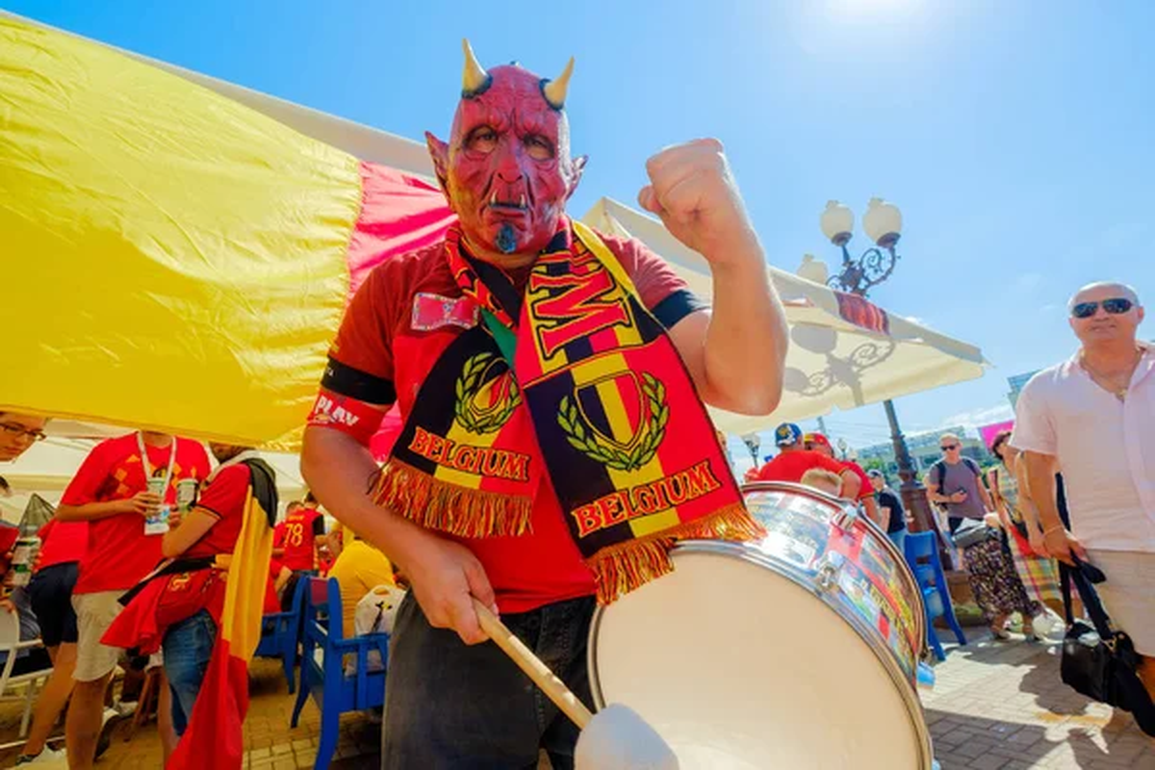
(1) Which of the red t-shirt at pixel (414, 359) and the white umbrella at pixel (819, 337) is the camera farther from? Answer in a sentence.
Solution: Of the two, the red t-shirt at pixel (414, 359) and the white umbrella at pixel (819, 337), the farther is the white umbrella.
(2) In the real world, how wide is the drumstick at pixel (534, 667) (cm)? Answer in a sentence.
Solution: The estimated width of the drumstick at pixel (534, 667) is 2.4 cm.
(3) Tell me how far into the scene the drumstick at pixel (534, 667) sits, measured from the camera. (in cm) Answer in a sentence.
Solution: The drumstick at pixel (534, 667) lies at roughly 87.3 cm from the camera.
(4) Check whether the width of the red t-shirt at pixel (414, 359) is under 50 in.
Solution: yes
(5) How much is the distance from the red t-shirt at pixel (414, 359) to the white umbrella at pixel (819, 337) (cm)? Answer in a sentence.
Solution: A straight line from the red t-shirt at pixel (414, 359) to the white umbrella at pixel (819, 337) would be 314.6 cm long.
